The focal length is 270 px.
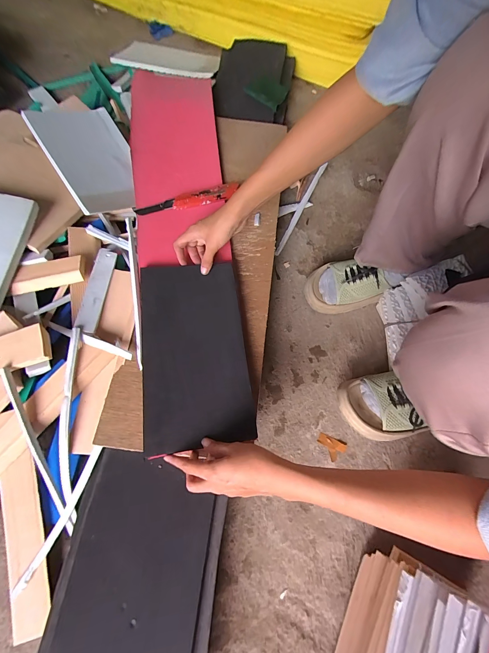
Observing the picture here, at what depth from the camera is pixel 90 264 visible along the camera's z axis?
456 millimetres

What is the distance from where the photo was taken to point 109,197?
505mm

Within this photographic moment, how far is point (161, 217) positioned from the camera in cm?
51.6

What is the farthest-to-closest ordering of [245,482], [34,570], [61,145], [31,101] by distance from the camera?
[31,101], [61,145], [34,570], [245,482]

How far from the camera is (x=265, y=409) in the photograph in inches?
18.65

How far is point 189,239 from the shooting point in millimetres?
430

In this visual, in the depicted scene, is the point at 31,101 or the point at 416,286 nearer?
the point at 416,286

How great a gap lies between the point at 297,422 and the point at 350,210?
1.654 ft

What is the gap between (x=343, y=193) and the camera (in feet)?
2.182

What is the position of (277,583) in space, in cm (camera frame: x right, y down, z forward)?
(4.8, 37.3, 38.9)

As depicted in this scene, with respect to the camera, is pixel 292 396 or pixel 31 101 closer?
pixel 292 396

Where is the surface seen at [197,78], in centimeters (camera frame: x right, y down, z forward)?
(-12.0, -64.2, 71.2)

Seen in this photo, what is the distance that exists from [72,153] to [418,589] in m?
0.810

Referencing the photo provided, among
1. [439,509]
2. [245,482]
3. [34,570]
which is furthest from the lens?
[34,570]

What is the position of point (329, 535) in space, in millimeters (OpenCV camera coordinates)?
(129, 319, 408)

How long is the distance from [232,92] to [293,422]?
86.1 centimetres

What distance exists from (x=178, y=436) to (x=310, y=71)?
3.333ft

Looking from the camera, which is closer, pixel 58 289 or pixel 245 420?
pixel 245 420

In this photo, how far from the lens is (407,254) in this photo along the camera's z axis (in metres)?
0.411

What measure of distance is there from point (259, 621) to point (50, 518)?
327mm

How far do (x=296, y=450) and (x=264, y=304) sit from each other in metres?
0.253

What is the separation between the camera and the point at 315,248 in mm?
604

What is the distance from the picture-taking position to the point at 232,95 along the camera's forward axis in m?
0.747
